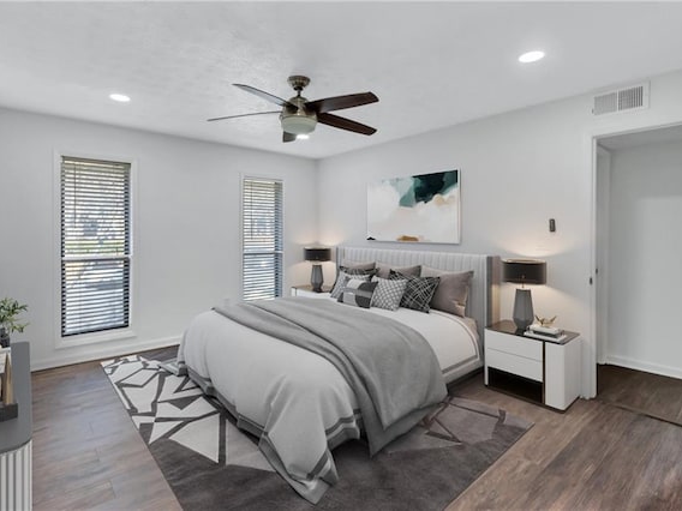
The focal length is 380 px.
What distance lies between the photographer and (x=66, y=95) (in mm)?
3308

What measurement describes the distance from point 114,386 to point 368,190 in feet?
12.5

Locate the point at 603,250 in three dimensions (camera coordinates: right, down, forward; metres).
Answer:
(2.80, -0.06, 4.09)

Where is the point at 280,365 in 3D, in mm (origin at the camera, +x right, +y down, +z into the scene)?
(-400, 723, 2477)

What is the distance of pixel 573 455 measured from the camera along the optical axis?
2.48 meters

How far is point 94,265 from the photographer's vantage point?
4.25 metres

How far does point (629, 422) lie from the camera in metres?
2.90

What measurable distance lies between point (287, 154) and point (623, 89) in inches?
163

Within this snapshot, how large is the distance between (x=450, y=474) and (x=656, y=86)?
3269 mm

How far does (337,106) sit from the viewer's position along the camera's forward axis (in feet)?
8.53

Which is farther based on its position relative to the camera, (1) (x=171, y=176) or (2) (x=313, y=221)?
(2) (x=313, y=221)

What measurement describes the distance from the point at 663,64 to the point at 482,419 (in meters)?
2.95

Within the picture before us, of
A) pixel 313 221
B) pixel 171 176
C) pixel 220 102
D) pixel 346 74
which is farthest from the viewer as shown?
pixel 313 221

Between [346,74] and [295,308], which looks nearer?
[346,74]

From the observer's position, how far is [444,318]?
3.65 meters

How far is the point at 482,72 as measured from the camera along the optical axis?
2926 mm

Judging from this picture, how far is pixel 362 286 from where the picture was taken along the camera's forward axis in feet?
13.6

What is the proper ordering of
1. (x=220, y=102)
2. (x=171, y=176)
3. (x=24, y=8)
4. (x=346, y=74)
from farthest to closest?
(x=171, y=176) → (x=220, y=102) → (x=346, y=74) → (x=24, y=8)

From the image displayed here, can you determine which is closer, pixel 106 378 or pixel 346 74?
pixel 346 74

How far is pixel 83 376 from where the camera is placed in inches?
147

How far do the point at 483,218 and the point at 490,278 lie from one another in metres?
0.69

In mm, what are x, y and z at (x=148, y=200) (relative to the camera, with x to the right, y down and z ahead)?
(-2329, -661, 4514)

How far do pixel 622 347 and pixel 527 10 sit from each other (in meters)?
3.63
